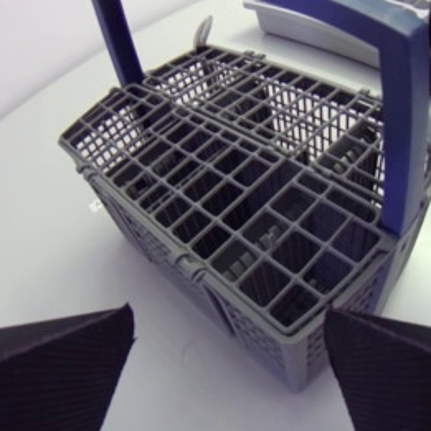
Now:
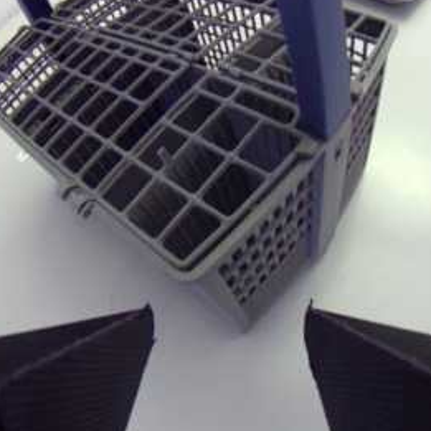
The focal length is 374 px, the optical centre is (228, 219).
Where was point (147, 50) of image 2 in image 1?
[247, 138]
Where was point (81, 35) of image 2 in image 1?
[179, 110]
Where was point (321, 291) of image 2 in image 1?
hidden
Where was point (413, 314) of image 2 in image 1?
out of view
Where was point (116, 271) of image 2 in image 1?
[181, 326]
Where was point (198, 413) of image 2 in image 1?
out of view
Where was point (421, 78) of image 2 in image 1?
out of view
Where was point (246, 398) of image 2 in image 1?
out of view
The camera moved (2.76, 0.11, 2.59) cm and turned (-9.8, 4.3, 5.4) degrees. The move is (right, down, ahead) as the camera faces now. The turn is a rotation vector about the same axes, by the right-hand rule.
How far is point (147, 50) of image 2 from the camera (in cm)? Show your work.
Match in image 1: (247, 138)
Lens distortion: too large to triangulate
Depth ≈ 16.4 cm
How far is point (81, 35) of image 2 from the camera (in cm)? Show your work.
Match in image 1: (179, 110)
Lens distortion: too large to triangulate
Depth ≈ 18.6 cm
